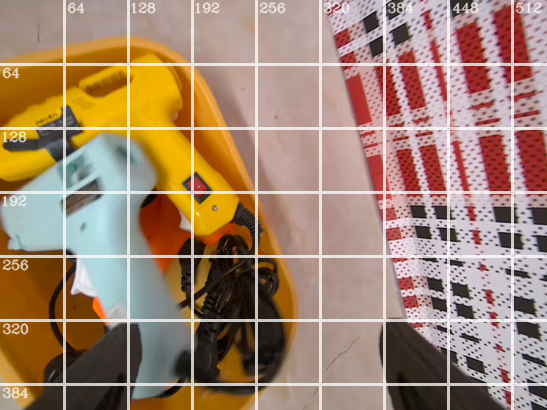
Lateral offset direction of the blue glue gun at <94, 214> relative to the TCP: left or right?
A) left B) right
A
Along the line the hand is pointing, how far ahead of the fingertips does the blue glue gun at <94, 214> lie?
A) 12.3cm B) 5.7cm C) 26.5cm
B
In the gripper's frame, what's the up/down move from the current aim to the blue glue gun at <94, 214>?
Up: 1.1cm
